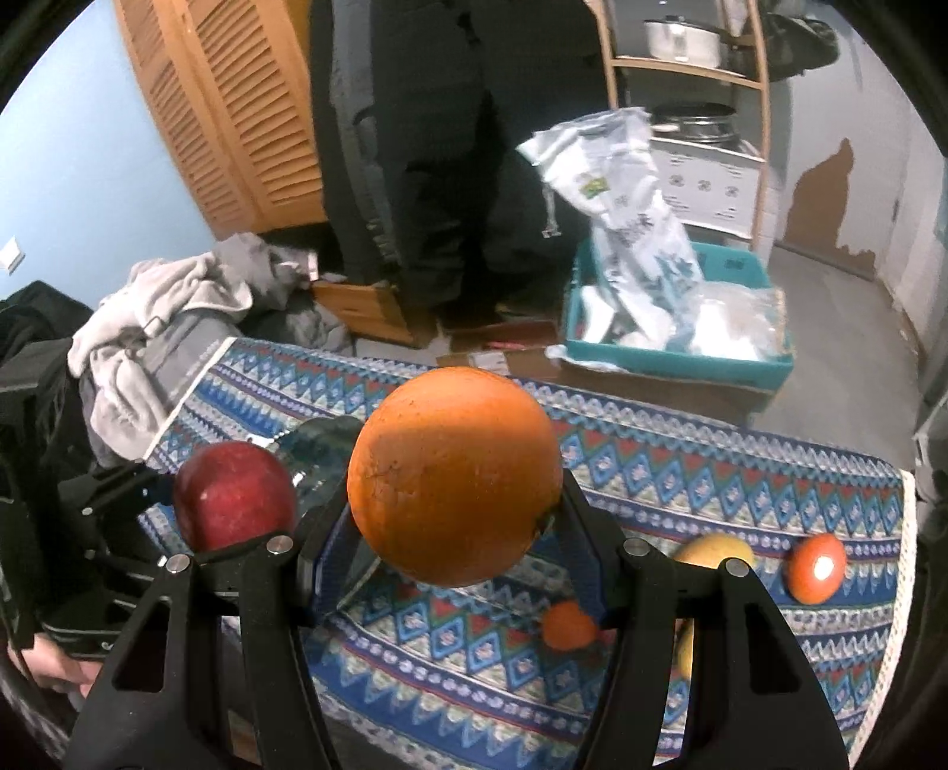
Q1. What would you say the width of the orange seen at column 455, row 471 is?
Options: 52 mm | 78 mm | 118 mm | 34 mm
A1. 52 mm

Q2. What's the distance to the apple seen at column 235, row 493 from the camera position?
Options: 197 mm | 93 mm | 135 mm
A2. 135 mm

